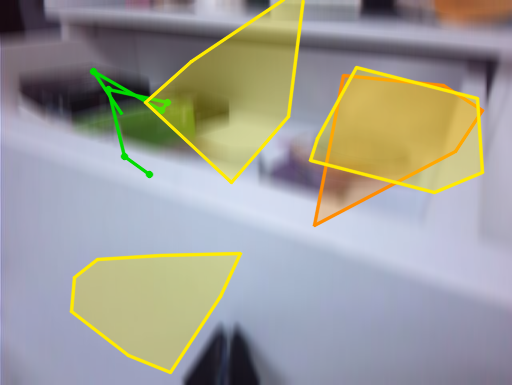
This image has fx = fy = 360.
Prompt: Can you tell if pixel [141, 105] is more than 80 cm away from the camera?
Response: no

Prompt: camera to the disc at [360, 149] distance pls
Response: roughly 43.2 cm

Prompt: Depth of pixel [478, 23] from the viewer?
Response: roughly 37.8 cm

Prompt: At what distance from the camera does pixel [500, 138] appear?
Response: roughly 32.5 cm

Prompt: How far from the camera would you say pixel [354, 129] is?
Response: roughly 48.1 cm

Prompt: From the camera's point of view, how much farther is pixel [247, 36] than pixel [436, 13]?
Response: roughly 11.9 cm

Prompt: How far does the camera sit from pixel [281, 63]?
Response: roughly 49.2 cm

